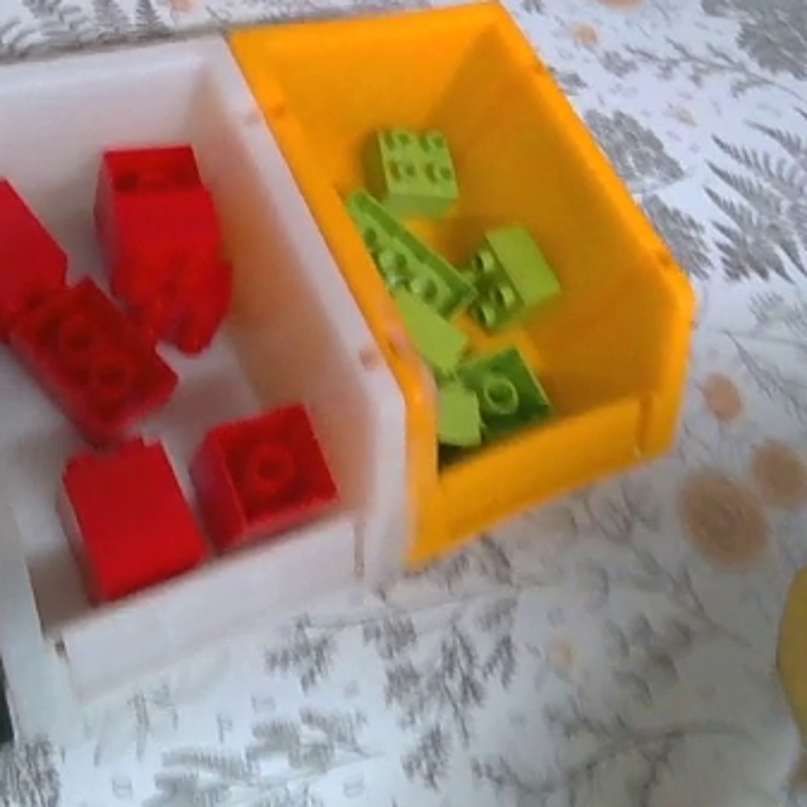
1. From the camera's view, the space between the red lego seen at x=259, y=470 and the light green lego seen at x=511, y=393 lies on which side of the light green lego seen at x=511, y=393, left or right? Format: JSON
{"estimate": "left"}
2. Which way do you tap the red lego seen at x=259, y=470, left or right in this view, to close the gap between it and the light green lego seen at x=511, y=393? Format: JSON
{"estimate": "right"}
